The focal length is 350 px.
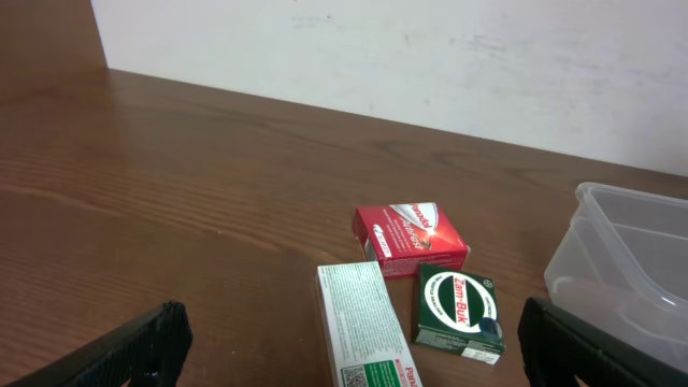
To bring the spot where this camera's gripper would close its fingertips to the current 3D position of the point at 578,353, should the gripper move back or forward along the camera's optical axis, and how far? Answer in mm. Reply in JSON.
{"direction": "back", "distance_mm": 27}

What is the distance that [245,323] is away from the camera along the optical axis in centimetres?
25.9

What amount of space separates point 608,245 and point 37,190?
1.654 ft

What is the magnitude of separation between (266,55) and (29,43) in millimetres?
339

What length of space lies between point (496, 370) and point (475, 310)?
4.4cm

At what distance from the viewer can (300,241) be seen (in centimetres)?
33.7

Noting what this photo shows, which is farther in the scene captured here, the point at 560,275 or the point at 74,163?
the point at 74,163

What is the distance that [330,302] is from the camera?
0.821 ft

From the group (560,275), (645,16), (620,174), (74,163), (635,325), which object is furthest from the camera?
(620,174)

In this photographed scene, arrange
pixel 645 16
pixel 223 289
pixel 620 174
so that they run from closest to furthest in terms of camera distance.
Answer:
pixel 223 289, pixel 645 16, pixel 620 174

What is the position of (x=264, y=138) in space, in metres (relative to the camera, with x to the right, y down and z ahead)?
(-0.119, -0.081, 0.496)

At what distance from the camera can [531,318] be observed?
8.3 cm

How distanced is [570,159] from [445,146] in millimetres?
218

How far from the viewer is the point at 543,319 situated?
0.258 feet

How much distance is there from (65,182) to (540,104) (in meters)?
0.639

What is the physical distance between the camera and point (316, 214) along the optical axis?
1.226 feet

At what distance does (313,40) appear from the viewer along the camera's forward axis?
0.548m

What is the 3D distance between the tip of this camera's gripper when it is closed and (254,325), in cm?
18.8

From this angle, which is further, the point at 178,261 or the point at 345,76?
the point at 345,76

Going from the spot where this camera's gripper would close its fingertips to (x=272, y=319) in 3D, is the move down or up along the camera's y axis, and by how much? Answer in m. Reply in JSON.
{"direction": "down", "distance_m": 0.061}

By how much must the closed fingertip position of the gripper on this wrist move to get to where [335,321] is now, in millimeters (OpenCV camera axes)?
(-8, 53, 143)

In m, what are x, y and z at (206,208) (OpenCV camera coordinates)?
(-0.146, 0.013, 0.359)

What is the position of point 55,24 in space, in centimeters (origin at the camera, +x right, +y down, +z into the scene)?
(-45.4, -26.5, 53.5)

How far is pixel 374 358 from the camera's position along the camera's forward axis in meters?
0.221

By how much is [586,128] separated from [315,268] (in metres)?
0.506

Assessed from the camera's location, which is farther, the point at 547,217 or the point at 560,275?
the point at 547,217

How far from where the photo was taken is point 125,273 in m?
0.280
